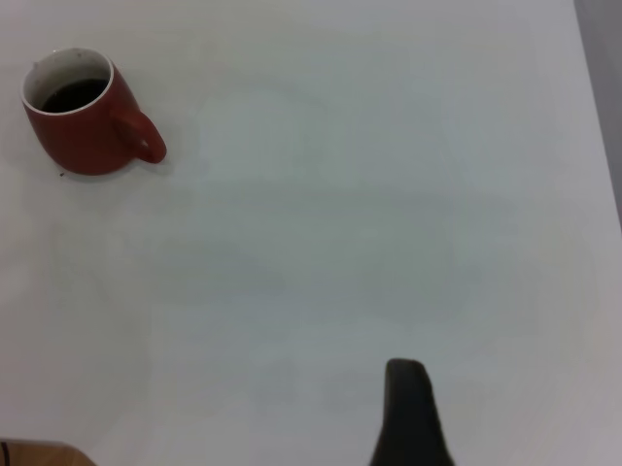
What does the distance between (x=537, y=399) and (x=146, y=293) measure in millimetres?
335

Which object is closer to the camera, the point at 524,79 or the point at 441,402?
the point at 441,402

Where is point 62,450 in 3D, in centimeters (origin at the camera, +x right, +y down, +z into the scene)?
(-18.6, 16.3, 45.6)

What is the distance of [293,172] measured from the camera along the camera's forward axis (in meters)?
0.578

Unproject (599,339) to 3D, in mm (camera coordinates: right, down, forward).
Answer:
(243, 84, 495)

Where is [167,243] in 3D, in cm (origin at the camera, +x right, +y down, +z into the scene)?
(-12.6, 0.5, 54.1)

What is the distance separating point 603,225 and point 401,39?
29.3 centimetres

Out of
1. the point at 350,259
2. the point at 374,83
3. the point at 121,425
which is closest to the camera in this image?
the point at 121,425

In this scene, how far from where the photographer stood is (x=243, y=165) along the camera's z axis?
0.583m

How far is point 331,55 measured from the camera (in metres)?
0.653

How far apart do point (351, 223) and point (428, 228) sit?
71 mm

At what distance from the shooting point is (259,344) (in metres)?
0.494

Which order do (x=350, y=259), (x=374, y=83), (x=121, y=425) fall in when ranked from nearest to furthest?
(x=121, y=425)
(x=350, y=259)
(x=374, y=83)

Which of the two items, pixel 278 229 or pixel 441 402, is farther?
pixel 278 229

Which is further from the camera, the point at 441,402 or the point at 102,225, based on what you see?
the point at 102,225

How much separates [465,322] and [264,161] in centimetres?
24.3

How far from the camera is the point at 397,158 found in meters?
0.586

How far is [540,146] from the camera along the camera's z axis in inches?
23.31

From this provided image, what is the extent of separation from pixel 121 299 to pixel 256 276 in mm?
117

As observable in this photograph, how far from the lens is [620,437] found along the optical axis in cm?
45.8

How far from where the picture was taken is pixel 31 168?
1.907 ft

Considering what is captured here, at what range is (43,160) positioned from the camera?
0.585m

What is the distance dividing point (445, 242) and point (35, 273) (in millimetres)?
367
